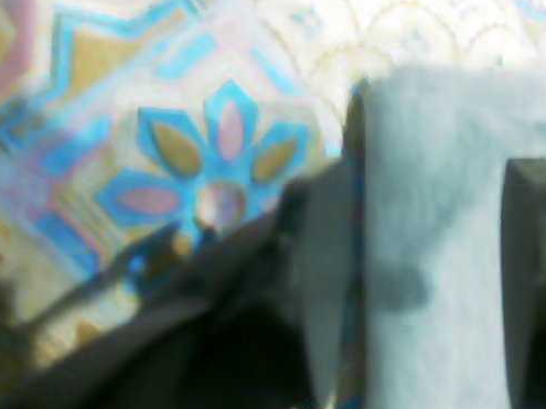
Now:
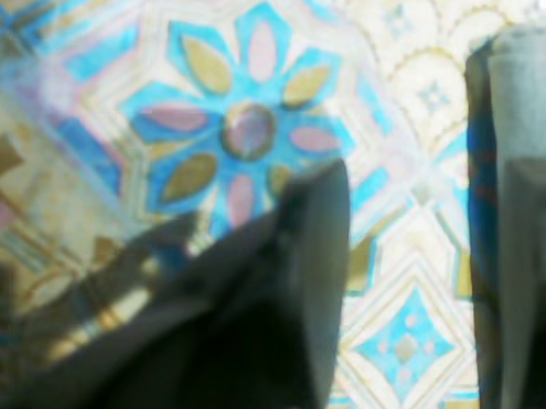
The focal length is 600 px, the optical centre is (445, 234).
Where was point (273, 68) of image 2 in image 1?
[241, 146]
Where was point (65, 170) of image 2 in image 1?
[44, 262]
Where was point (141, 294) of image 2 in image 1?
hidden
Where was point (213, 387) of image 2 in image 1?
on the gripper
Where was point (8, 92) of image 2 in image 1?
out of view
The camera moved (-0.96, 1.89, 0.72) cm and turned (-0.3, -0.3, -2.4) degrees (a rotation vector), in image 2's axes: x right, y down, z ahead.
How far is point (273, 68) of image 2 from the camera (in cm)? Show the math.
In image 1: (241, 146)
Lens distortion: small
With the camera's turn undone = (241, 146) rotated by (0.3, 0.3, 2.4) degrees = (248, 135)
Shift in y = 135 − 68 = 67 px
Pixels from centre = 135 − 234 = -99 px
Depth = (focal length × move down − pixels from centre × move ahead) / shift = (600 × 1.89 − (-99) × 0.72) / 67 = (1134 − (-71.28)) / 67 = 1205.28 / 67 = 18.0 cm
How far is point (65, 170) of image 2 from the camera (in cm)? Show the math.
In image 1: (44, 262)
Lens distortion: small
With the camera's turn undone = (44, 262) rotated by (0.3, 0.3, 2.4) degrees = (48, 242)
Shift in y = 242 − 170 = 72 px
Pixels from centre = 242 − 234 = 8 px
Depth = (focal length × move down − pixels from centre × move ahead) / shift = (600 × 1.89 − 8 × 0.72) / 72 = (1134 − 5.76) / 72 = 1128.24 / 72 = 15.7 cm
